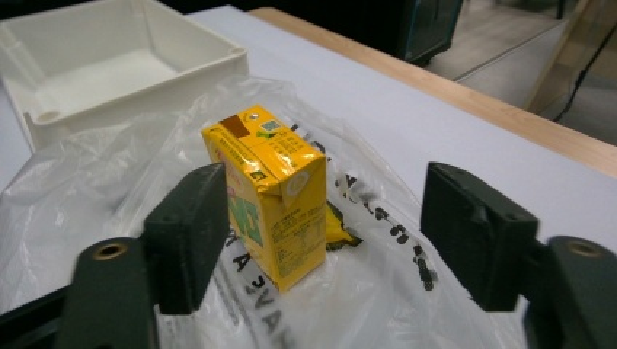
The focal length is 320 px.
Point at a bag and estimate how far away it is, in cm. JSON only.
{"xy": [73, 189], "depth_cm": 21.9}
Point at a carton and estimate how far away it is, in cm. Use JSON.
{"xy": [272, 189], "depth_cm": 15.0}
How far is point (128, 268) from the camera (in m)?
0.06
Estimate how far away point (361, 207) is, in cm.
23.6
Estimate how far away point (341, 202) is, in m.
0.26
